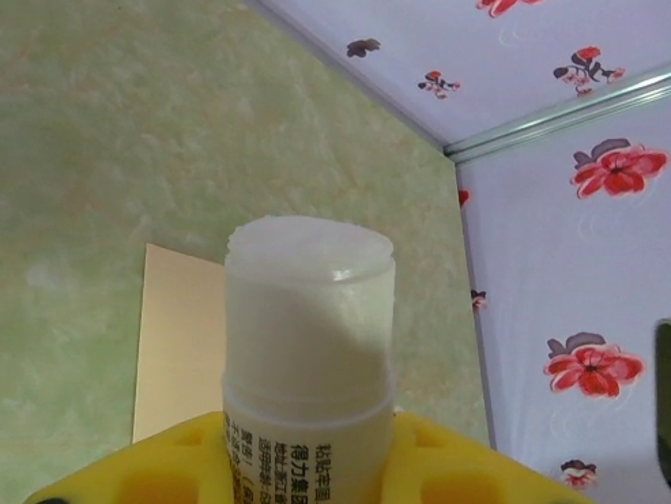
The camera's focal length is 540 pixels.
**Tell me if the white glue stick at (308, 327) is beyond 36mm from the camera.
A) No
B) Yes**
B) Yes

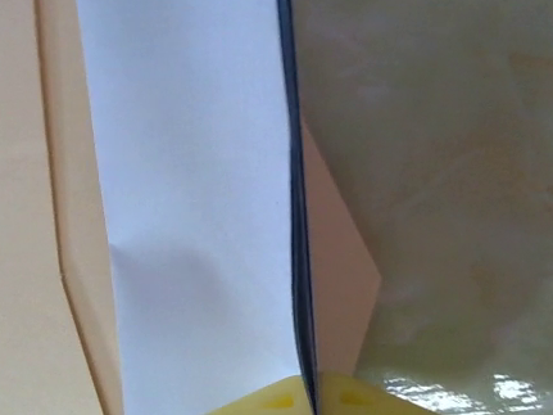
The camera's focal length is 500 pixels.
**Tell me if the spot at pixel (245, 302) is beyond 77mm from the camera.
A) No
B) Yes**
B) Yes

